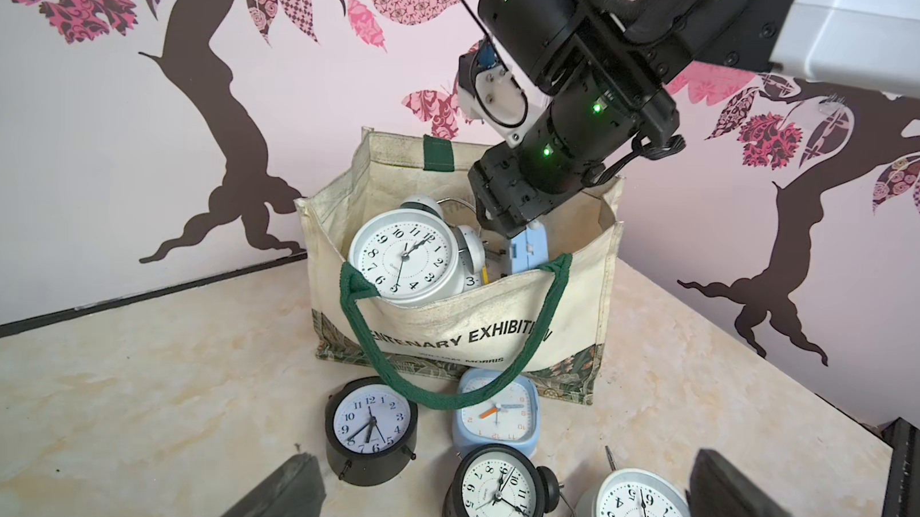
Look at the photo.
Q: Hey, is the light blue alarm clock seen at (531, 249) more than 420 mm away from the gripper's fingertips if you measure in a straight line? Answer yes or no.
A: No
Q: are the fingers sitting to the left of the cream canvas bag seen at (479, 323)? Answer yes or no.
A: No
